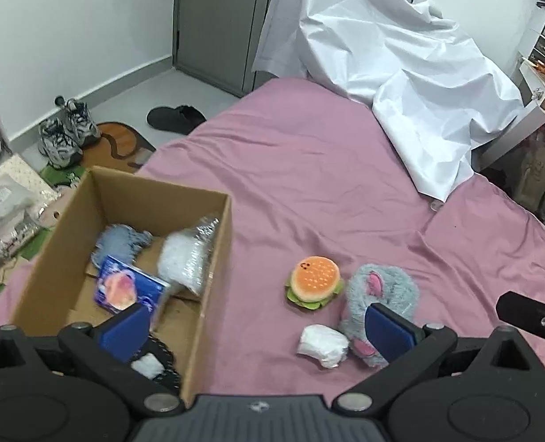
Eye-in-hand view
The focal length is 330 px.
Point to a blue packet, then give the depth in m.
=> (127, 291), 0.287 m
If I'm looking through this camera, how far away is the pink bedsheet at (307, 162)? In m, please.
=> About 0.486 m from the camera.
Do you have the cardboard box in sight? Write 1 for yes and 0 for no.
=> 1
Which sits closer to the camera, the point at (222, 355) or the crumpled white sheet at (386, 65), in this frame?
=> The point at (222, 355) is closer.
